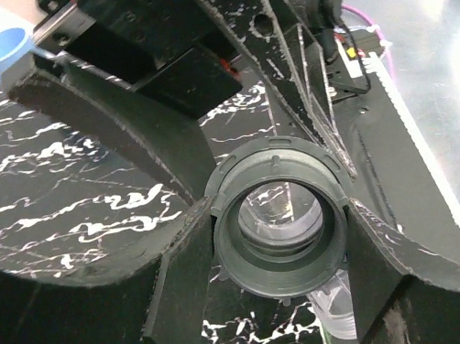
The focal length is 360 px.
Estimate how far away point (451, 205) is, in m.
0.377
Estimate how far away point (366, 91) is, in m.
0.483
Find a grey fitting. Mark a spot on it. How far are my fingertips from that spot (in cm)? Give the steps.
Where the fingertips would meet: at (279, 208), depth ≈ 14.9 cm
Grey fitting: at (281, 268), depth ≈ 15.4 cm
Ahead = object depth − fingertip depth = 15.4 − 14.9 = 0.5 cm
Right of the fingertips ≈ 0.1 cm
Down from the fingertips ≈ 2.6 cm
Straight-line distance = √(ahead² + right² + down²) = √(0.5² + 0.1² + 2.6²) = 2.6 cm
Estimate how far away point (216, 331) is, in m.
0.355
